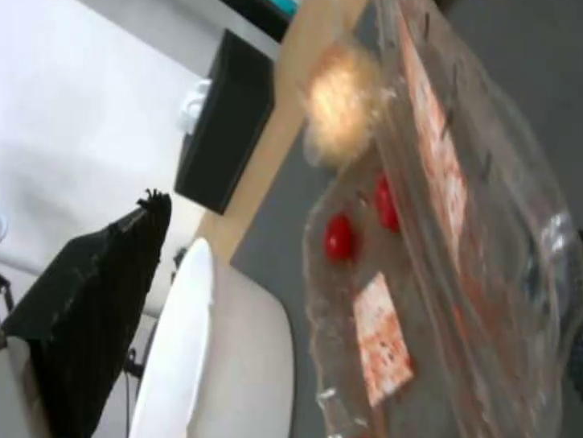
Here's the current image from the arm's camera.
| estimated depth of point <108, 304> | 9.2 centimeters |
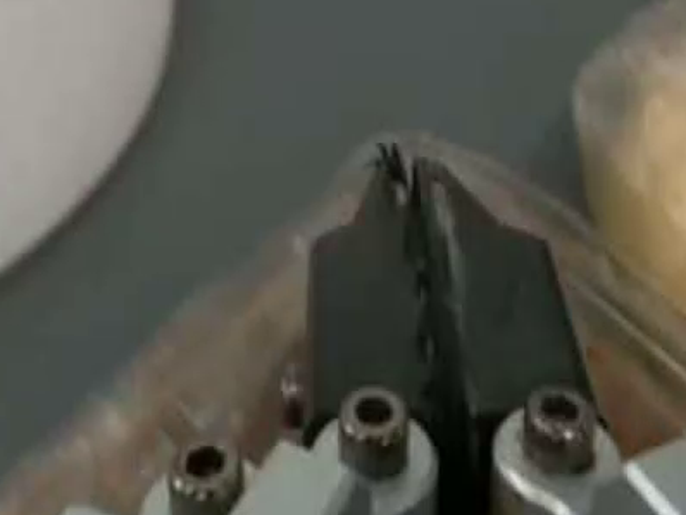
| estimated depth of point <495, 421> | 9.6 centimeters |
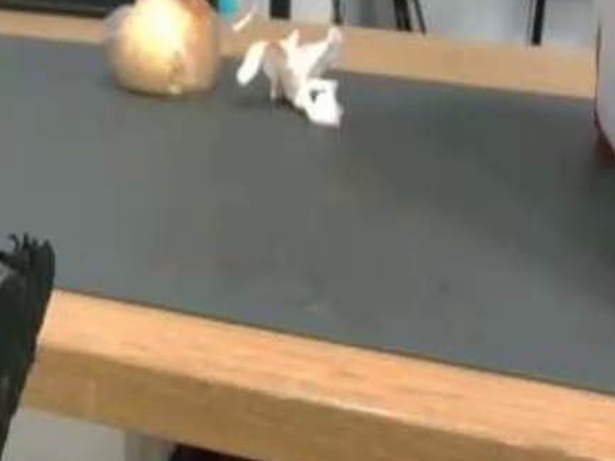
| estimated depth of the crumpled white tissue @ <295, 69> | 49.9 centimeters |
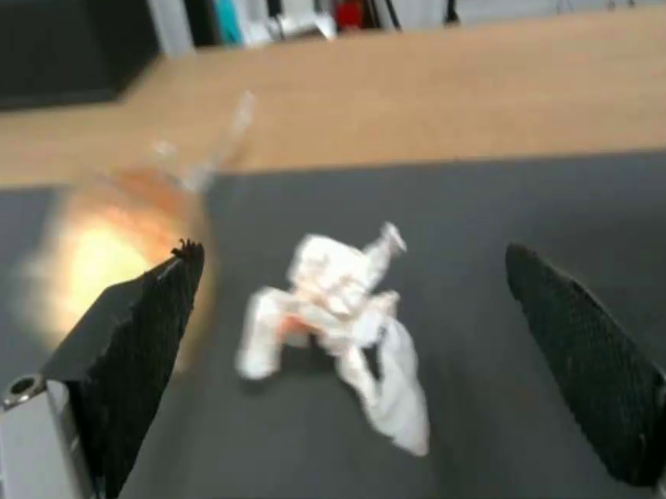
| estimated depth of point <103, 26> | 38.2 centimeters |
